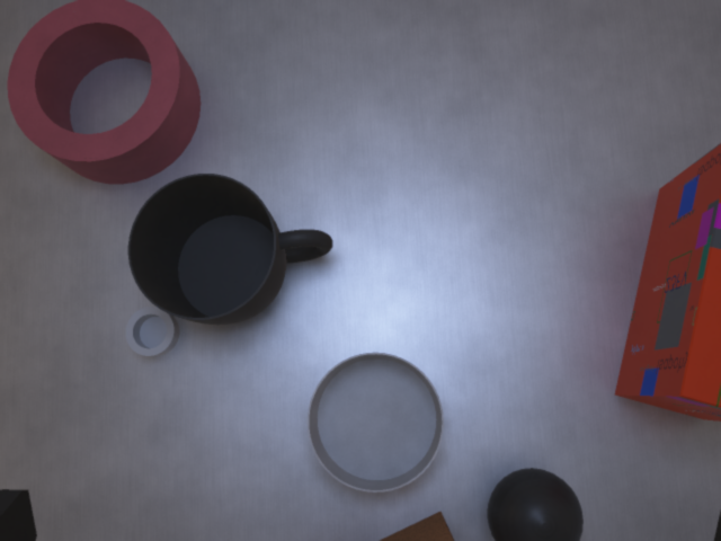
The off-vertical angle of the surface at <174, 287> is 9°.
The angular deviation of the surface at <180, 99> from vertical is 1°.
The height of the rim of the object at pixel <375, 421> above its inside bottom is 34 millimetres.
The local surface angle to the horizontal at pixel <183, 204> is 87°.
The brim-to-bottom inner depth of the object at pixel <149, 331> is 11 millimetres.
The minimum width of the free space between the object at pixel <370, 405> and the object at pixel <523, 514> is 41 millimetres.
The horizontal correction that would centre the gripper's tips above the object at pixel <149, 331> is 163 millimetres.
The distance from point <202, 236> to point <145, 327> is 71 millimetres.
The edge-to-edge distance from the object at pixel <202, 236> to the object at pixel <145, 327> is 11 millimetres.
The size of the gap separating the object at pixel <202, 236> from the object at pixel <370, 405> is 56 millimetres.
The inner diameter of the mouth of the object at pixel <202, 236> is 82 millimetres.
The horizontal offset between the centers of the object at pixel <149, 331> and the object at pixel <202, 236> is 66 millimetres.
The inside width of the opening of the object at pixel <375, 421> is 77 millimetres.
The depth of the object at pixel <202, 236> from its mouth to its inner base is 70 millimetres.
